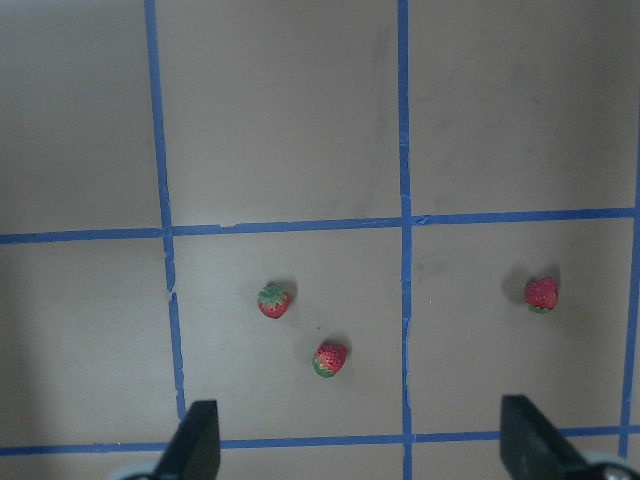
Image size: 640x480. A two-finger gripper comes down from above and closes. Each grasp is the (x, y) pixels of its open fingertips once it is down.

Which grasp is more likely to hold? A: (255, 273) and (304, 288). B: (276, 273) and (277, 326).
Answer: B

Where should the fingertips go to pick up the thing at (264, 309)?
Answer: [[249, 291], [296, 308]]

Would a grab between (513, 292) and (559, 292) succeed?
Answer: Yes

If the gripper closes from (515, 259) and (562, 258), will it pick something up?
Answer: No

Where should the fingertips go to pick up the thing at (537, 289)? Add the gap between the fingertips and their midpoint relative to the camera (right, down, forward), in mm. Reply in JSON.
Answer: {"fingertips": [[534, 317], [540, 267]], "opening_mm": 53, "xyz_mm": [221, 52, 475]}

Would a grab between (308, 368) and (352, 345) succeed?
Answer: Yes

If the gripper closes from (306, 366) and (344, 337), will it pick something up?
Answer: Yes

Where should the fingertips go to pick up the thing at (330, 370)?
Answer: [[302, 355], [355, 354]]

